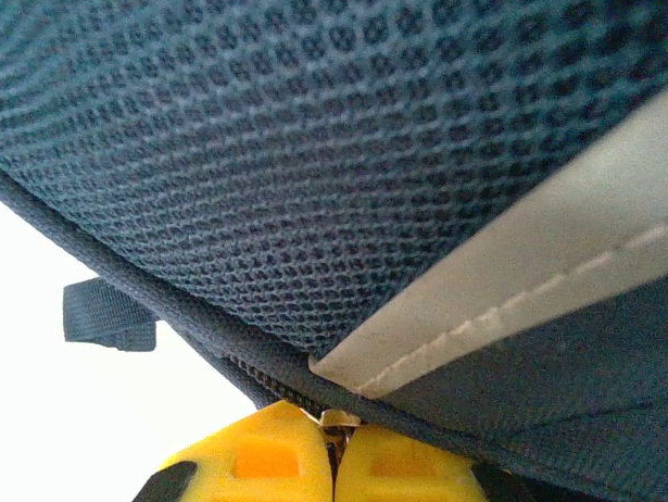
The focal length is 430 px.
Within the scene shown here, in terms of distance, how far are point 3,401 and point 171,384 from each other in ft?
0.430

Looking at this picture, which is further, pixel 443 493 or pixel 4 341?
pixel 4 341

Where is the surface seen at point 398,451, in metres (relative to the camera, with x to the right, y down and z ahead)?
(0.011, 0.033, 0.070)

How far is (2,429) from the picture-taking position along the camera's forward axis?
25.3 cm

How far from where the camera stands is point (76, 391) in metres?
0.222

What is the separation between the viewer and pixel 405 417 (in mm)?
71

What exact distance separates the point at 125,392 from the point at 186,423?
3.7 cm

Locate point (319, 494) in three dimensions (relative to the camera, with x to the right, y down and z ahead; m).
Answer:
(-0.002, 0.033, 0.057)

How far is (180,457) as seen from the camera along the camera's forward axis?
0.213 feet

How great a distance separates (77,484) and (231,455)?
0.236m

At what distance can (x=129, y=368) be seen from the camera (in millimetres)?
204

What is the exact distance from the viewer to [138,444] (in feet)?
0.700

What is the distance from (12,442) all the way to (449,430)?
0.292 m

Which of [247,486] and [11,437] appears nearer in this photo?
[247,486]

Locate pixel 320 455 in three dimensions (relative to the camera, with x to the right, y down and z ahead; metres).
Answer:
(-0.002, 0.032, 0.066)

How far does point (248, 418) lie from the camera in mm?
77

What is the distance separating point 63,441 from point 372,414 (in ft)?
0.784

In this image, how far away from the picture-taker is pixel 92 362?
21.2cm

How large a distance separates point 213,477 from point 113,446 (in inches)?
7.87

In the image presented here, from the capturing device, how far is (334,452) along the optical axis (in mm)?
71
